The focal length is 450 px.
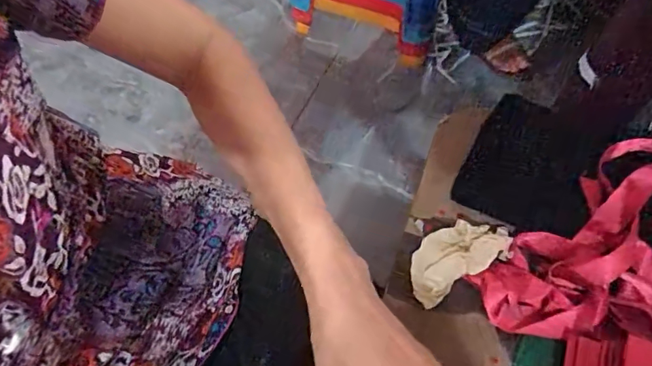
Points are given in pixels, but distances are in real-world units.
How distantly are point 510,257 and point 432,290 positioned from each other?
67 mm

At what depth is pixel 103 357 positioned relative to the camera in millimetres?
379

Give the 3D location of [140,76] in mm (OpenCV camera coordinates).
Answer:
(-439, -253, 1073)

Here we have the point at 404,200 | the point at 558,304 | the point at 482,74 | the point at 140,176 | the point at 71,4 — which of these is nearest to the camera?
the point at 71,4

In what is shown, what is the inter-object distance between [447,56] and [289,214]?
35.00 inches

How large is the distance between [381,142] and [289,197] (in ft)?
2.435

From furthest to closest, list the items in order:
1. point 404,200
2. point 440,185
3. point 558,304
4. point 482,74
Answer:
point 482,74 > point 404,200 > point 440,185 > point 558,304

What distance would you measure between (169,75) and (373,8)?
76.8 cm

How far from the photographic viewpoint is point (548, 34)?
103.6cm

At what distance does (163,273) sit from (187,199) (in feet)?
0.327

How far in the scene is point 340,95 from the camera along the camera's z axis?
1.122m

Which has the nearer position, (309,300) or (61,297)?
(309,300)

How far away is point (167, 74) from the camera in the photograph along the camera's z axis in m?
0.357

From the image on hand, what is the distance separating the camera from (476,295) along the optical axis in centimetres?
36.3

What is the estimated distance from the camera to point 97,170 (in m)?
0.406

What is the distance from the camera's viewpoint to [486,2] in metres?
1.071

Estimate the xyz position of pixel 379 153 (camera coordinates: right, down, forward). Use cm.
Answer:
(11.9, -6.7, 101.7)

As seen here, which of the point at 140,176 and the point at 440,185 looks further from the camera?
the point at 140,176

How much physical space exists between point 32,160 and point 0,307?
9.5 cm

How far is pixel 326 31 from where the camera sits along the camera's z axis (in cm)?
111.9

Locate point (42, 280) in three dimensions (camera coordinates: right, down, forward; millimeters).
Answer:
(-184, 63, 294)

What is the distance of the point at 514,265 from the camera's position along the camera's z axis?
1.172 feet

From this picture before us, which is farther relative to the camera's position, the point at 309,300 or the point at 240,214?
the point at 240,214
